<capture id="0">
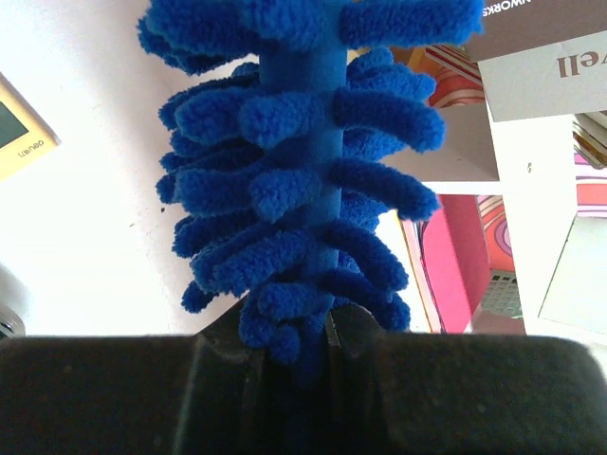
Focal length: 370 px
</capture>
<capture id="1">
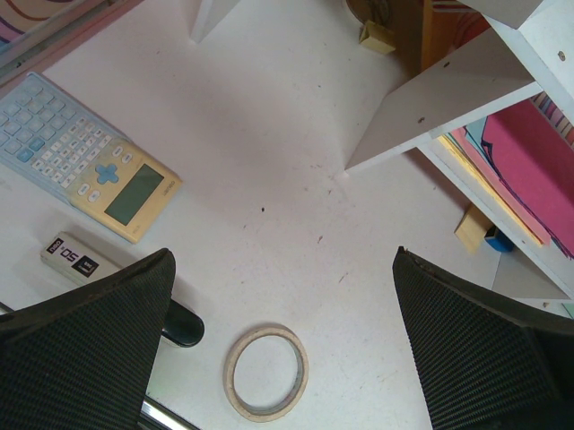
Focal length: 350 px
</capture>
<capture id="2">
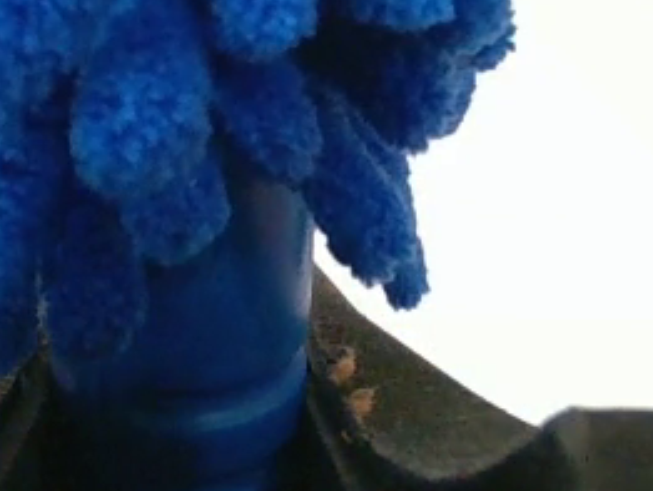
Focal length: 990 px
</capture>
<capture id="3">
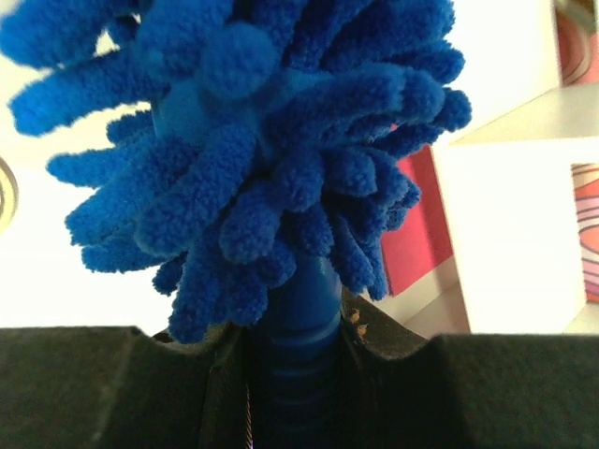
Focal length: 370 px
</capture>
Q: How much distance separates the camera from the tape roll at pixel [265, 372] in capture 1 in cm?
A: 37.0
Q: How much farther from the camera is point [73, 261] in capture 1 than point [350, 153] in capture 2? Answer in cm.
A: 19.8
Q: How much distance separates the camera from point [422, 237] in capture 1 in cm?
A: 50.9
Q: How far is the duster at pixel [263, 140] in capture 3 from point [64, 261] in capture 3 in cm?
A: 32.8
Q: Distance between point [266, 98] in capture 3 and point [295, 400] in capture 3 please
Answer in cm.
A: 7.2
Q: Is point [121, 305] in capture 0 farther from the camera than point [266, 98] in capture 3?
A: Yep
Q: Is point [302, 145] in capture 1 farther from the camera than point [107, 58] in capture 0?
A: Yep
